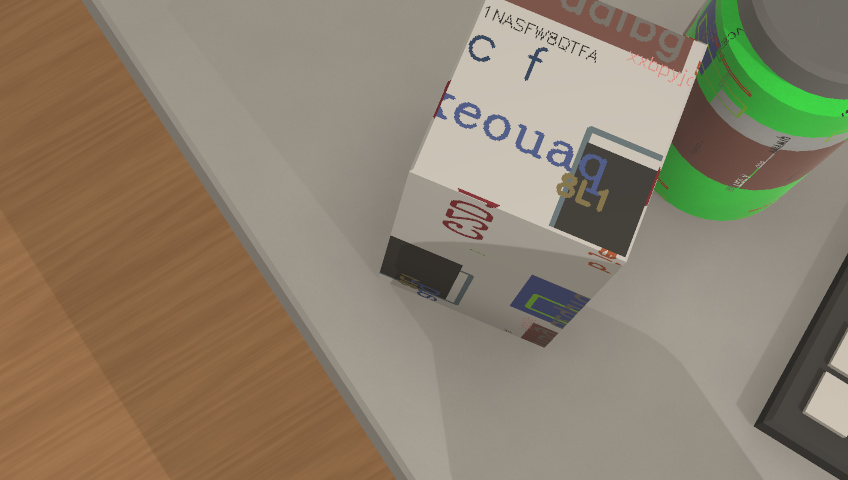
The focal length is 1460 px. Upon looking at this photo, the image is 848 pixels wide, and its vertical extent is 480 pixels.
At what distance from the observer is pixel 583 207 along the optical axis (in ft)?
1.267

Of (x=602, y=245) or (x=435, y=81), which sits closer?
(x=602, y=245)

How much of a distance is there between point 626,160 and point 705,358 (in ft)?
0.455

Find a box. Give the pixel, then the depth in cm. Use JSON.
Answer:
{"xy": [540, 161], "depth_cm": 38.8}

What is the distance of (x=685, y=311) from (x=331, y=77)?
150 millimetres

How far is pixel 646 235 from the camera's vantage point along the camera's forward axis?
1.694 ft

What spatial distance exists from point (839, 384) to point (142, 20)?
10.71 inches

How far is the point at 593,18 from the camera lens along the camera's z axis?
0.400 m

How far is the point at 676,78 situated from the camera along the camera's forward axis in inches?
15.68

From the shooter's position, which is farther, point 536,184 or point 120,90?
point 120,90

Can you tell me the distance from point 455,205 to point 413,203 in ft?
0.056

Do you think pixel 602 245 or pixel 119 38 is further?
pixel 119 38

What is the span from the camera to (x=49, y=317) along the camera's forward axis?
1.273 m

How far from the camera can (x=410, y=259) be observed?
18.25 inches

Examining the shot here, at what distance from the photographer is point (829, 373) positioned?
49.2cm

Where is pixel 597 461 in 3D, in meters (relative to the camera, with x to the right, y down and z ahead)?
(0.059, 0.075, 0.494)

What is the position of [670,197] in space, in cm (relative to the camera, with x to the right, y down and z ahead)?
(8.6, -1.5, 50.9)

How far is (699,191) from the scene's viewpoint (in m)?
0.491
